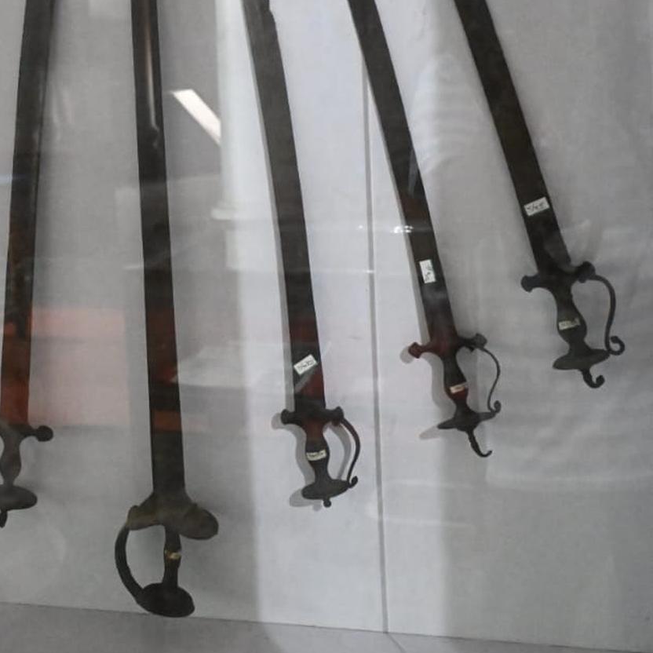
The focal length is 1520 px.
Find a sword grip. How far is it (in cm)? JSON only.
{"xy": [576, 322], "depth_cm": 161.3}
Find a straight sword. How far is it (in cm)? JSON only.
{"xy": [154, 198], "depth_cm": 173.8}
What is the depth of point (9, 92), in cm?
175.9
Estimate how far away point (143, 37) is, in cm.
171.2
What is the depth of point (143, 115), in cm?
172.6
